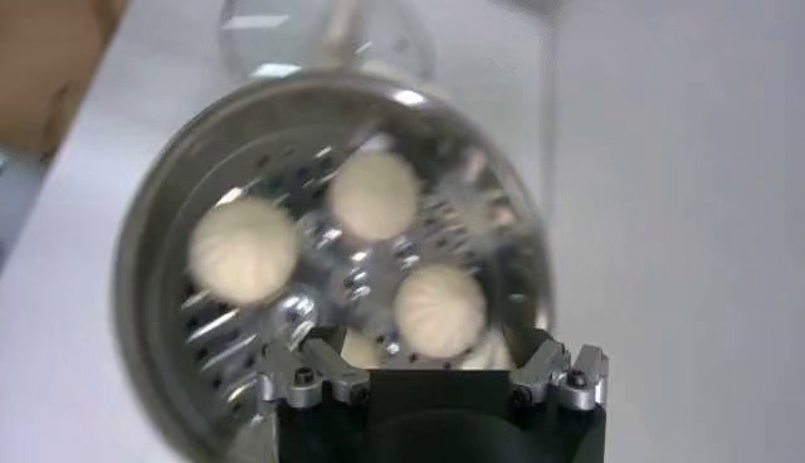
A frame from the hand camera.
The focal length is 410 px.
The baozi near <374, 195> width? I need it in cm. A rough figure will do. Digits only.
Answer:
7
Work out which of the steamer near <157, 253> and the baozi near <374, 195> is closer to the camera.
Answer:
steamer
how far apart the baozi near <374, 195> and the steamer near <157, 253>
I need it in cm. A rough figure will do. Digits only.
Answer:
16
